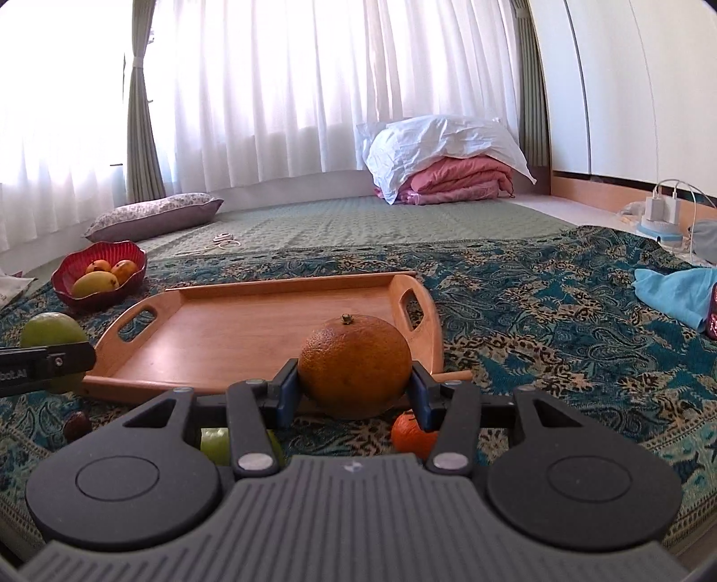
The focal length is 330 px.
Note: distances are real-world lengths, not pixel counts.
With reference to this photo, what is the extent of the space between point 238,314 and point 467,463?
38.6 cm

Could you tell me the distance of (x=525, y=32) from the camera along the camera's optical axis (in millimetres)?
1262

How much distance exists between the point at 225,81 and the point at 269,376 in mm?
1817

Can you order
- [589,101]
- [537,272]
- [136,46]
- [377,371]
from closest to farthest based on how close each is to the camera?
[377,371] → [537,272] → [589,101] → [136,46]

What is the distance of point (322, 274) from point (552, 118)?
60.96 inches

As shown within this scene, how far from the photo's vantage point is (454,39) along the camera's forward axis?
140.5 cm

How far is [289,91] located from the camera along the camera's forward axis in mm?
1525

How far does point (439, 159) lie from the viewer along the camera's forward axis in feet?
4.364

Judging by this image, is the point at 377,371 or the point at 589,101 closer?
the point at 377,371

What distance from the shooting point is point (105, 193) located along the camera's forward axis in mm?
1339

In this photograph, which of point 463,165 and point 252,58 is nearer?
point 463,165

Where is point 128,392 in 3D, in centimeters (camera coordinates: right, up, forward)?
(-19.6, -9.3, 23.2)

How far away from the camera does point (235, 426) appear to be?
7.0 cm

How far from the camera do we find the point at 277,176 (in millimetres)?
1695

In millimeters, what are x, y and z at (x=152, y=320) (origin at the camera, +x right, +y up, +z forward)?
(-286, -50, 413)

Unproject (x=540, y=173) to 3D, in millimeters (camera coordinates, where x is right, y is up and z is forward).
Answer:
(991, 595, 1510)

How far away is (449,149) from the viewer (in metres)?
1.322

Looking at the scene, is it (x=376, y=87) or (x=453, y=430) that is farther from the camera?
(x=376, y=87)

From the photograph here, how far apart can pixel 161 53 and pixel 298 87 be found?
36.54 inches

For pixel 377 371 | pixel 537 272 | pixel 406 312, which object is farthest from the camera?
pixel 537 272

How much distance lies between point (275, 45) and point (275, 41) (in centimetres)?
2.6

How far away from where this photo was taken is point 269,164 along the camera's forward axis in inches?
65.82

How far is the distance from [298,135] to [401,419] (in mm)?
1696
